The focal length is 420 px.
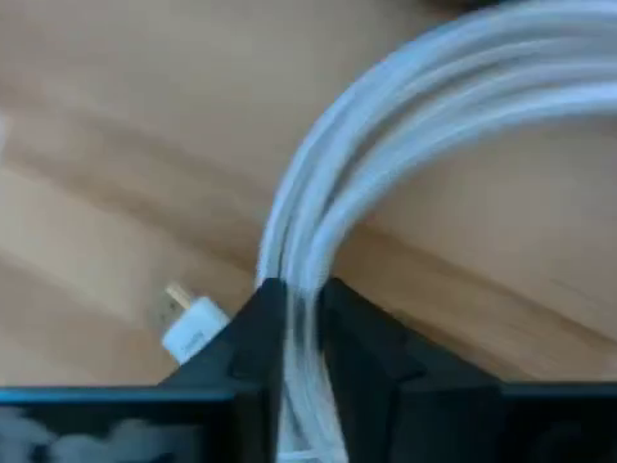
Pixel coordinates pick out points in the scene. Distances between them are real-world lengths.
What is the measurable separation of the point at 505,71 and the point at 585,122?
0.021m

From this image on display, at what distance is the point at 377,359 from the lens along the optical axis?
0.072 metres

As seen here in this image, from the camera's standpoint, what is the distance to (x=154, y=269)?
0.405ft

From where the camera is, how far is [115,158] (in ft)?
0.397

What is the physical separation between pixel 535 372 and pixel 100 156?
0.438 ft

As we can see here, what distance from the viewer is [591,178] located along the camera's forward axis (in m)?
0.101

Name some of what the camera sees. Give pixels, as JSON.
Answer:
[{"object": "white USB cable coil", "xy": [441, 116]}]

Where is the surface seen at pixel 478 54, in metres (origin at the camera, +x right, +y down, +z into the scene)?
(0.038, -0.040, 0.097)

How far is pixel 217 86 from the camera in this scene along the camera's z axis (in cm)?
11.3

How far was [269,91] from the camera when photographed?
0.364 feet

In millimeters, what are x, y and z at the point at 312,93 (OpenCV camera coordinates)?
(1, -36, 109)

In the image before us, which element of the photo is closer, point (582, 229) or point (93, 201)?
point (582, 229)

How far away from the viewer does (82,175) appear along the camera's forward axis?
0.405 ft

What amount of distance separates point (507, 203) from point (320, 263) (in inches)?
1.86

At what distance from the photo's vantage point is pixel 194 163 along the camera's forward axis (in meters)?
0.117
